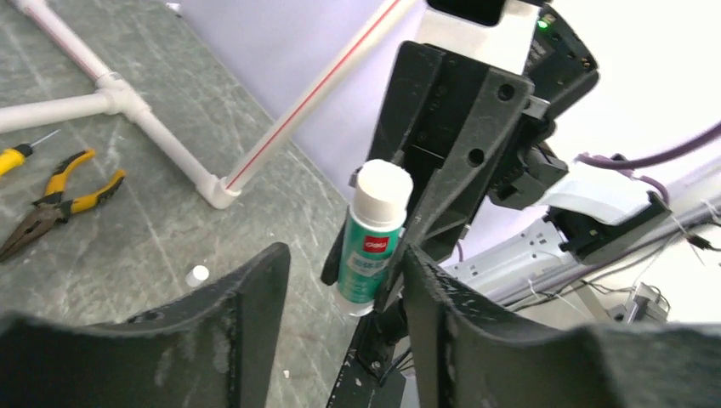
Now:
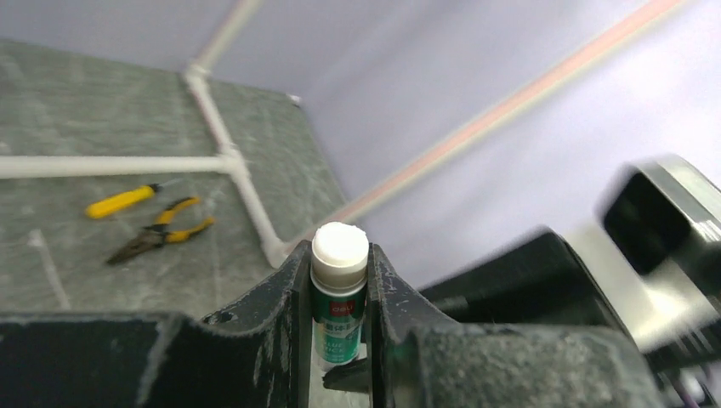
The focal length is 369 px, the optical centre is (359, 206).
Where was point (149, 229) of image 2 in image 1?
[39, 203]
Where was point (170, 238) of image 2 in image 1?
[74, 208]
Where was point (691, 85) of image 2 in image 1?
out of view
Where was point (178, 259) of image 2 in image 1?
[97, 230]
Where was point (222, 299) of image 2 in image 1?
[169, 259]
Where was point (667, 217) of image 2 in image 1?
moved
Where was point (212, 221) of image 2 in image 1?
[123, 174]
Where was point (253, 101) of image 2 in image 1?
[120, 15]
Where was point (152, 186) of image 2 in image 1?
[20, 149]
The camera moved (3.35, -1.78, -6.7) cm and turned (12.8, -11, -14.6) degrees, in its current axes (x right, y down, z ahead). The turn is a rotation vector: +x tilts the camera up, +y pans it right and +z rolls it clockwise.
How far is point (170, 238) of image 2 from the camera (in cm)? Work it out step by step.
In image 1: (74, 208)
Lens distortion: small
With the camera's turn undone = (74, 208) rotated by (-12.8, 11, 14.6) degrees = (170, 230)
Disparity in y = 230 − 238 = -8 px, too small to triangulate
Depth ≈ 50.5 cm
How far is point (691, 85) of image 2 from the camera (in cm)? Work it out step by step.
In image 1: out of view, so can't triangulate
Depth ≈ 61.0 cm
